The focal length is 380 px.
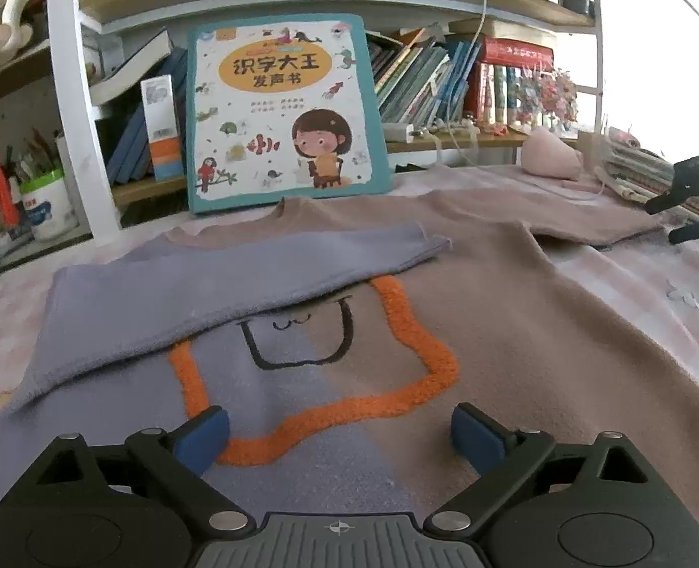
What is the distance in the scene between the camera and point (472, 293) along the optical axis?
0.230 meters

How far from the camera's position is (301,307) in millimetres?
223

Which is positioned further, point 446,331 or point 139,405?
point 446,331

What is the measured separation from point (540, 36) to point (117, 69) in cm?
78.4

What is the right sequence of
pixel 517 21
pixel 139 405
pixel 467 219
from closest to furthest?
pixel 139 405
pixel 467 219
pixel 517 21

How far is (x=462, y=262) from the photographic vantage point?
266 millimetres

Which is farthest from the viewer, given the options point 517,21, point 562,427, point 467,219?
point 517,21

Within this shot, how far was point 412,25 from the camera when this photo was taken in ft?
2.075

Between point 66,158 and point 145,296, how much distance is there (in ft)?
1.242

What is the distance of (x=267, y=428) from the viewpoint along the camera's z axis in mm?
151

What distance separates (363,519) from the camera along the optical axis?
5.7 centimetres

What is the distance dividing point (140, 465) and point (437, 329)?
0.539 ft

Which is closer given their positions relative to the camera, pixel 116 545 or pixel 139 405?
pixel 116 545

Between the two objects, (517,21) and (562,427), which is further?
(517,21)

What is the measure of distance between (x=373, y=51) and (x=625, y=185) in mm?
447

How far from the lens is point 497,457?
0.096m

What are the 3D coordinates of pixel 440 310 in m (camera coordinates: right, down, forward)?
(0.053, 0.015, 0.217)

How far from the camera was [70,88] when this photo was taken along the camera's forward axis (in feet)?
1.081

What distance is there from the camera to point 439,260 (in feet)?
0.874

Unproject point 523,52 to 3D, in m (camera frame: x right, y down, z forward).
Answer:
(0.356, -0.485, 0.620)

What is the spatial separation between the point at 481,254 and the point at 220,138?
0.335 m

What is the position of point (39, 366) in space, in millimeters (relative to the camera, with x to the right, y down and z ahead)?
(-196, 47, 178)

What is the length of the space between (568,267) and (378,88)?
43.6cm
